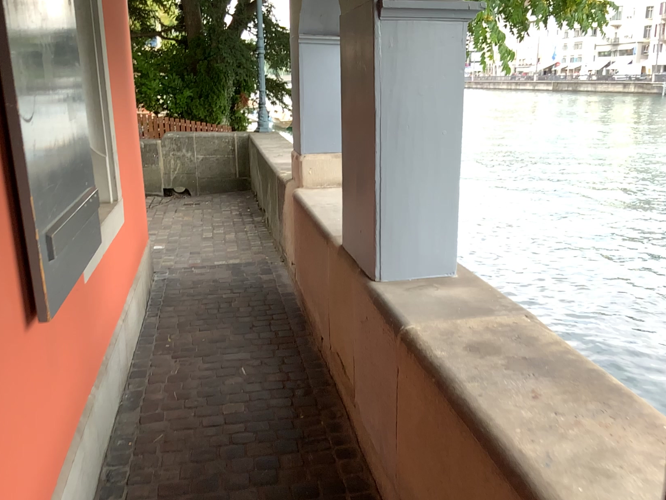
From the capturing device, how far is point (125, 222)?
367cm

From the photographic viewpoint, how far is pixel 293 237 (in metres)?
4.23

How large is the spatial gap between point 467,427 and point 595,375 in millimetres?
411

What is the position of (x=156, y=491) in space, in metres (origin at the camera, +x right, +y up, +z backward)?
(-0.64, -0.87, -2.33)

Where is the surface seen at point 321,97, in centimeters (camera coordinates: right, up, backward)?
(-7, 97, -415)

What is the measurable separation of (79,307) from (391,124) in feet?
4.20

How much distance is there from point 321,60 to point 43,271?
112 inches

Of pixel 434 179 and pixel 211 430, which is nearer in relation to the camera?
pixel 434 179

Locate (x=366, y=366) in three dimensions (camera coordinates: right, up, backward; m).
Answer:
(0.12, -0.42, -2.33)

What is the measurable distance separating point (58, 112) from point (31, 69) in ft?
0.88

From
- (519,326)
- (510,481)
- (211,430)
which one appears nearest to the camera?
(510,481)

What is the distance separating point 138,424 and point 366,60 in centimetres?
180

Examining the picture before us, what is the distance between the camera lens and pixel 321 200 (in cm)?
356

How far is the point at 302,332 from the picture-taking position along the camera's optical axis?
379cm

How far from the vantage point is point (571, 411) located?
143 cm

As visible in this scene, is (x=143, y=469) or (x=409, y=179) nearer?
(x=409, y=179)

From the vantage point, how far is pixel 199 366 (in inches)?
133

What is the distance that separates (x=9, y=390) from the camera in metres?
1.52

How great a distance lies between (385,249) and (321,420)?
36.9 inches

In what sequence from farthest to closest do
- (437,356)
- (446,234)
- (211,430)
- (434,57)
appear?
(211,430), (446,234), (434,57), (437,356)

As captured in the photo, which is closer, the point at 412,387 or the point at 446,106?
the point at 412,387

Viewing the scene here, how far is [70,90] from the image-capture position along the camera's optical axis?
2.21 meters

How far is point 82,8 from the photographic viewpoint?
9.77 feet
